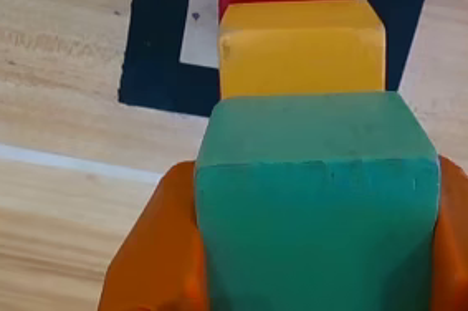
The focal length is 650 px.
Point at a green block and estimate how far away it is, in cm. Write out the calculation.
Pixel: (315, 184)
Edges: (199, 221), (434, 221)
Span in the image = 434 - 199 = 235 px
Real span ~ 4.0 cm
Depth = focal length * real span / span in the image = 650 * 4.0 / 235 = 11.1 cm
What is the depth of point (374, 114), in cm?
12.5
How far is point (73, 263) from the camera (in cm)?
27.6
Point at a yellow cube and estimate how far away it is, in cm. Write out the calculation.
Pixel: (281, 47)
Edges: (219, 50), (384, 45)
Span in the image = sqrt((384 - 219)**2 + (50 - 45)**2) = 165 px
Real span ~ 3.9 cm
Depth = focal length * real span / span in the image = 650 * 3.9 / 165 = 15.4 cm
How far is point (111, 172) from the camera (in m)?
0.259
